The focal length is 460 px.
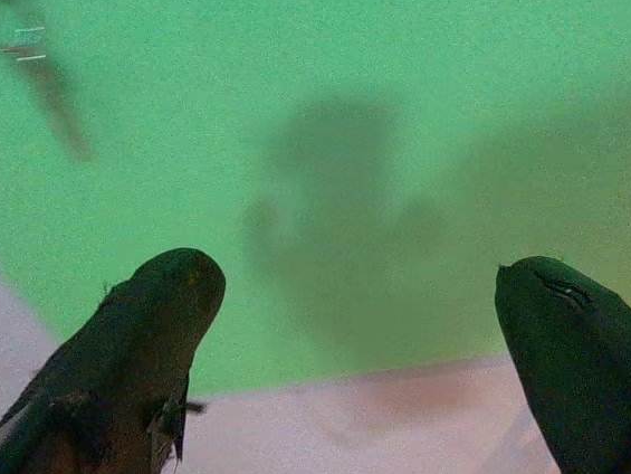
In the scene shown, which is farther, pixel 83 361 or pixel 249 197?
pixel 249 197

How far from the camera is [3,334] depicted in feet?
0.905

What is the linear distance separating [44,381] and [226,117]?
0.142m

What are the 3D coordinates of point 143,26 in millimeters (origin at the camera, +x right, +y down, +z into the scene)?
(-62, -76, 165)

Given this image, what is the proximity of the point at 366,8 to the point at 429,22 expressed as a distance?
0.076ft

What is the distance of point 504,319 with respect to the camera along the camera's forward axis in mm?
96

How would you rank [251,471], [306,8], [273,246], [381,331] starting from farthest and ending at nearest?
[251,471], [381,331], [273,246], [306,8]

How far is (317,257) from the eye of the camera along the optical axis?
232 millimetres

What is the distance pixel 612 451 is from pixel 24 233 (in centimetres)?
24.8

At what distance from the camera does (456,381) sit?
11.74 inches

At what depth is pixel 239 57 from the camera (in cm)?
17.2

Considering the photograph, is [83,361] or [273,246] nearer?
[83,361]

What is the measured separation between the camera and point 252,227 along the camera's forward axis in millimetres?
221

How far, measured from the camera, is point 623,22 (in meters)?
0.162

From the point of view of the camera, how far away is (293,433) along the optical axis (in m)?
0.346

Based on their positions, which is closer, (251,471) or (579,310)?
(579,310)

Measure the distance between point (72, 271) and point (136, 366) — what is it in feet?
0.661

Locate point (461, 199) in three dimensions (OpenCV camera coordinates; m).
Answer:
(0.067, -0.017, 0.209)

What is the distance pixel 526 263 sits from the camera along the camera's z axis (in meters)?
0.090

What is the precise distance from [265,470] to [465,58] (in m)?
0.355

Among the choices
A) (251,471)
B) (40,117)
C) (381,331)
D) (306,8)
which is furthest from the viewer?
(251,471)

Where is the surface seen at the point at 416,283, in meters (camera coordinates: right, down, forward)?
(0.053, 0.025, 0.242)

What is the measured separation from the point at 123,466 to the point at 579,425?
2.70 inches
